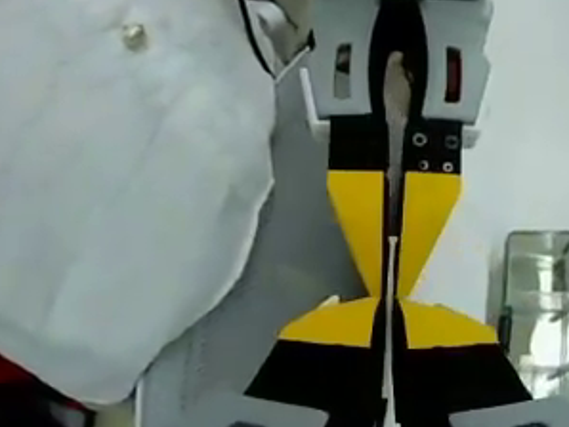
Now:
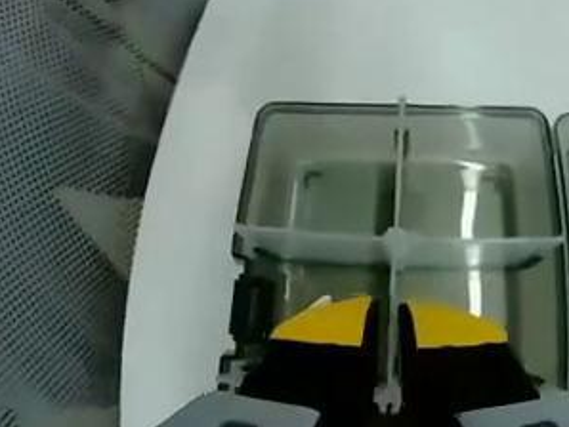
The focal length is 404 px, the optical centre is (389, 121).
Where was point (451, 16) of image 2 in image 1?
out of view
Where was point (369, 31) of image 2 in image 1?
[535, 178]
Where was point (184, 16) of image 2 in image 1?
hidden
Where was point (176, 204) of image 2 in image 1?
[429, 288]
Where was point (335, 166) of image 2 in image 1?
[528, 262]
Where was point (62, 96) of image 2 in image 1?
hidden
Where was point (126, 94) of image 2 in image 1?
hidden
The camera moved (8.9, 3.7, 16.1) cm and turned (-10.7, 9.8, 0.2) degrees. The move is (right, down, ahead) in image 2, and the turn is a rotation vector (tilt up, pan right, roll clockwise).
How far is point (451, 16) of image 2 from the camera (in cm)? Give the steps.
In image 1: out of view, so can't triangulate
Depth ~ 24.2 cm
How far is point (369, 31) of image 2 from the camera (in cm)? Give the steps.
In image 1: (535, 178)
Lens distortion: too large to triangulate
Depth ~ 23.8 cm
